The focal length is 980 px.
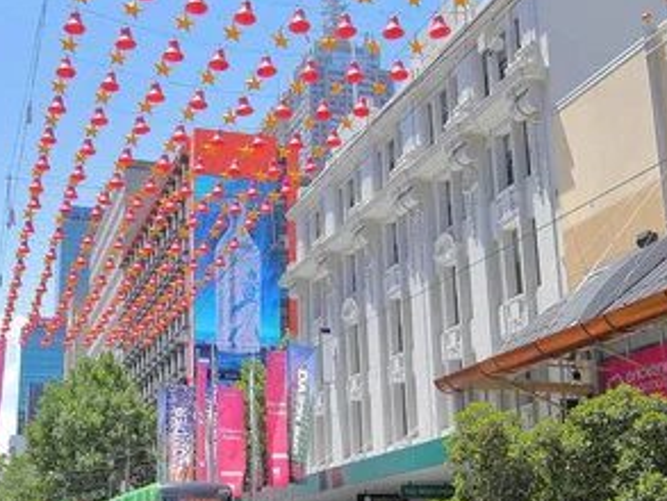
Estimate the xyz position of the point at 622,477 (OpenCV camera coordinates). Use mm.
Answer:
(5136, 4052, 17757)

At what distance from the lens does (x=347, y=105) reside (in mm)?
44482

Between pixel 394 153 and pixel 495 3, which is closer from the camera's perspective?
pixel 495 3

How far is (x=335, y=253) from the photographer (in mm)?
41923

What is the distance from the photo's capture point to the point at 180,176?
71.9 m

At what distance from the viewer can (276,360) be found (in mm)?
37206

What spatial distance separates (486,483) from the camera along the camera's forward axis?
22158mm

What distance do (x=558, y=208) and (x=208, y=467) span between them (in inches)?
832

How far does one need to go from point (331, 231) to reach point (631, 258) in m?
21.0

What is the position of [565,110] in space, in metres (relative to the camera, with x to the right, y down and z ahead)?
(6.14, -3.69, 27.18)

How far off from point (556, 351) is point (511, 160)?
10.8m

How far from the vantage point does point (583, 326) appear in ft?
63.9

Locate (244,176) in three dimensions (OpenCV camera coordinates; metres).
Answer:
(-2.11, -1.74, 23.34)

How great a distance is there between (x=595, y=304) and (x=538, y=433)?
302 cm

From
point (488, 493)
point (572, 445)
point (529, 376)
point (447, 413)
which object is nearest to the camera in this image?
point (572, 445)

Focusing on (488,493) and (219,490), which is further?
(219,490)

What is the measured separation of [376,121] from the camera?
124ft

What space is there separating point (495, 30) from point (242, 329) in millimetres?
17562

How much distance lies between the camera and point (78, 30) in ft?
41.9

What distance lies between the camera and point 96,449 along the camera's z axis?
62297 mm

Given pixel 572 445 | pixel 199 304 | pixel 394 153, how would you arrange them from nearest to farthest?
1. pixel 572 445
2. pixel 394 153
3. pixel 199 304

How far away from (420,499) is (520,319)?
7909mm

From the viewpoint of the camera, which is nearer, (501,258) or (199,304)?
(501,258)
